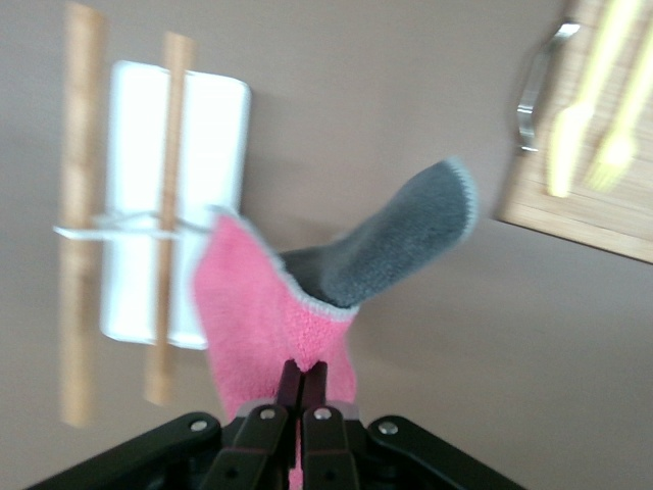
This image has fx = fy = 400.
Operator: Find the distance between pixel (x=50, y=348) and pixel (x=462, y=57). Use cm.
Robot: About 46.1 cm
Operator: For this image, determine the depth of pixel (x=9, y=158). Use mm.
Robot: About 336 mm
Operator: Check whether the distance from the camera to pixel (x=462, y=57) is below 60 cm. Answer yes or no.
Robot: Yes
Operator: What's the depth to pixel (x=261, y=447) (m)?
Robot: About 0.097 m
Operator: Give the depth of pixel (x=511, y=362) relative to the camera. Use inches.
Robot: About 15.7 in
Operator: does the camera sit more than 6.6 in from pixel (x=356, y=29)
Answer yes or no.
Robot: Yes
